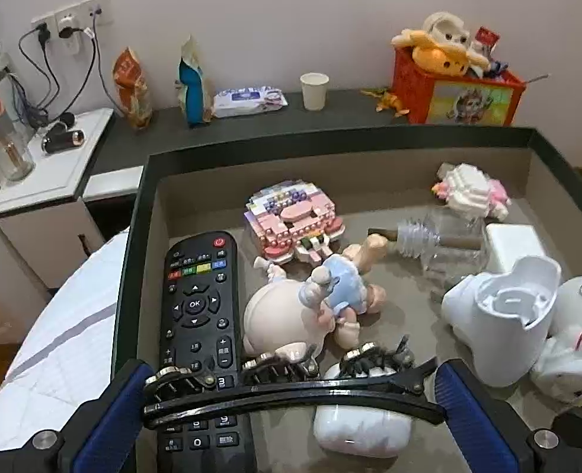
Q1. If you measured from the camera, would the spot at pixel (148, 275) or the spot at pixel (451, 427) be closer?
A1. spot at pixel (451, 427)

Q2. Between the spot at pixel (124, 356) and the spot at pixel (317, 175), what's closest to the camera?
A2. spot at pixel (124, 356)

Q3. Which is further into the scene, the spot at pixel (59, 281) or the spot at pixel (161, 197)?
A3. spot at pixel (59, 281)

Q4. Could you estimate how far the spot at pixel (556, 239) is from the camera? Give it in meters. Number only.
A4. 0.217

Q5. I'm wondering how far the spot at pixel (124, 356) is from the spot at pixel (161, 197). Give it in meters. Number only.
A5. 0.114

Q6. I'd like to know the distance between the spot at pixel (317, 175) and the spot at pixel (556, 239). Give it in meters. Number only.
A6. 0.182

